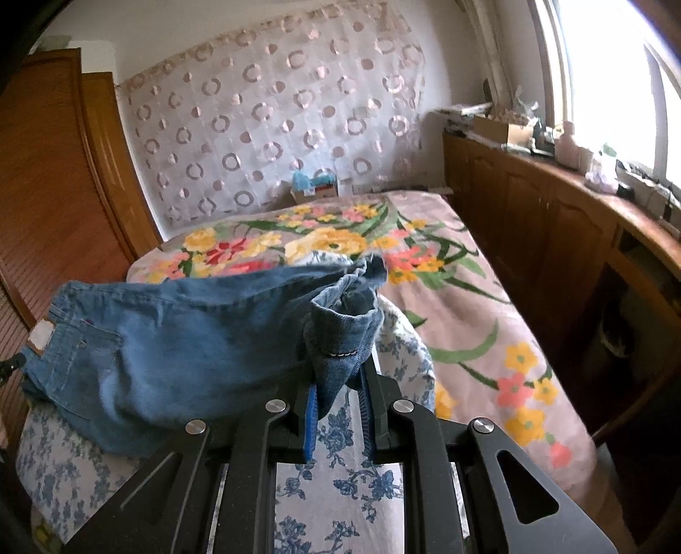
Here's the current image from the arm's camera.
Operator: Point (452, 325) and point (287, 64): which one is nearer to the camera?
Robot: point (452, 325)
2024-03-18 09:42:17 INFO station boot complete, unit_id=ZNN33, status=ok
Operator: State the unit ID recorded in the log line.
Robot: The unit ID is ZNN33.
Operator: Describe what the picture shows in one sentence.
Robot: A black two-jawed gripper is at the edge of a bed with floral bedding, holding up a piece of blue denim clothing in a bedroom with wooden furniture and a window.
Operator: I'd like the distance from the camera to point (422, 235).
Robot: 92.0 cm
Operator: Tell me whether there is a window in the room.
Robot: Yes, there is a bright window on the right side of the room.
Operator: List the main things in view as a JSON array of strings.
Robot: ["blue denim garment", "black gripper", "bed", "floral bedding", "white and blue floral fabric", "circle-patterned curtain", "wooden wardrobe", "wooden cabinets", "window", "box with a blue item on it"]
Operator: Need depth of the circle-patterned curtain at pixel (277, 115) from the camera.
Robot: 157.2 cm
